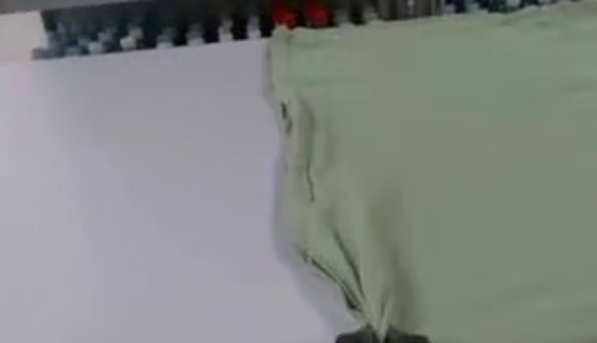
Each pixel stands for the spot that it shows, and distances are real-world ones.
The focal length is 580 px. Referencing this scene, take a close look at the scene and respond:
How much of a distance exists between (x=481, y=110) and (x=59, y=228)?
0.289m

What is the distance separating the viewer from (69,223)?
35.4 cm

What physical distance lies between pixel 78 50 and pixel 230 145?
1.173 m

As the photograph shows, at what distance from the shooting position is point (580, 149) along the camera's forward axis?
0.358 m

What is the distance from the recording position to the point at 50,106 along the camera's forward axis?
19.97 inches

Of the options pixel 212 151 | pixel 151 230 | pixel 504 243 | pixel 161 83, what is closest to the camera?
pixel 504 243

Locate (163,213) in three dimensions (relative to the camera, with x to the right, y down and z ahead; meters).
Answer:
(-0.079, 0.025, 0.354)

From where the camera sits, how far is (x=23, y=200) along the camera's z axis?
14.99 inches

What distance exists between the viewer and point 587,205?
30.9cm

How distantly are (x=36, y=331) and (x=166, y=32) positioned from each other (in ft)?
4.330

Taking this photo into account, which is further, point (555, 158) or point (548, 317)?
point (555, 158)

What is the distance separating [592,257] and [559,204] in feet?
0.151

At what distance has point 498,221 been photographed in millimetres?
305

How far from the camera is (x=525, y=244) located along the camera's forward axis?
0.938ft

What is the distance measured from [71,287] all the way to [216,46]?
14.22 inches

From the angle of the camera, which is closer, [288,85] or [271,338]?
[271,338]

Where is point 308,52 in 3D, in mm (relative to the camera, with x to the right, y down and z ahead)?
(10, -108, 539)

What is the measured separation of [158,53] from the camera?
60.3cm

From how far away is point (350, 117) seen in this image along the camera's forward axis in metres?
0.424

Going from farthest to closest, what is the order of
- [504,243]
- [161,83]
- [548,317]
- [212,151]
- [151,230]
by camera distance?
[161,83] → [212,151] → [151,230] → [504,243] → [548,317]

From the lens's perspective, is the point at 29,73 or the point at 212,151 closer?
the point at 212,151

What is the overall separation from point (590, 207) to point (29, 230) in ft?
1.051

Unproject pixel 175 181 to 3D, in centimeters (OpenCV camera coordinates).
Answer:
(-7.8, 0.7, 38.5)
